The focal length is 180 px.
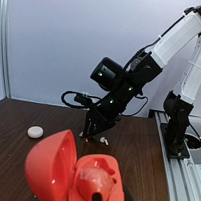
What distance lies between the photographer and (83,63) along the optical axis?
0.725 m

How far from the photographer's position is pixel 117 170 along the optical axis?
0.268 ft

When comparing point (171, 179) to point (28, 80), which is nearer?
point (171, 179)

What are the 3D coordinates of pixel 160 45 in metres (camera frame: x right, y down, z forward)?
(0.149, -0.134, 0.404)

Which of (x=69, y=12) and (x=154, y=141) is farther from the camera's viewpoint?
(x=69, y=12)

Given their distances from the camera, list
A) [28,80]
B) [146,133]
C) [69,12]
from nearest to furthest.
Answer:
[146,133]
[69,12]
[28,80]

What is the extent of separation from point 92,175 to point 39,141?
0.468m

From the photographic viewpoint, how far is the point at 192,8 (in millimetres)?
395

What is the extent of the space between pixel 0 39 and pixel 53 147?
2.812ft

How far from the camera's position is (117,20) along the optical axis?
0.640 m

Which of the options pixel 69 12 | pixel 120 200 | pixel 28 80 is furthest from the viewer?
pixel 28 80

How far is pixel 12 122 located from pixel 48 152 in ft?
1.925

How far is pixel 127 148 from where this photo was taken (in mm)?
492

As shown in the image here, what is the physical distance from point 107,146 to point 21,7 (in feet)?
2.319

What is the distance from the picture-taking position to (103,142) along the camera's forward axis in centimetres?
51.1

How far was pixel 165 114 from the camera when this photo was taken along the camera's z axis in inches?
28.70

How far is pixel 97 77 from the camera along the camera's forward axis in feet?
1.431

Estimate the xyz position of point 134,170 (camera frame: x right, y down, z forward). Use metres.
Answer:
(0.084, 0.171, 0.406)

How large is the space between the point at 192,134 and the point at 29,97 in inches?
29.41

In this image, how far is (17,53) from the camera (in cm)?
76.4

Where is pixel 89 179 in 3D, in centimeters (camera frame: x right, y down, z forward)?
(-0.4, 3.3, 6.8)

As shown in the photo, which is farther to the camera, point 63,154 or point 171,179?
point 171,179

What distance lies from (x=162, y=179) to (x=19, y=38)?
801 mm
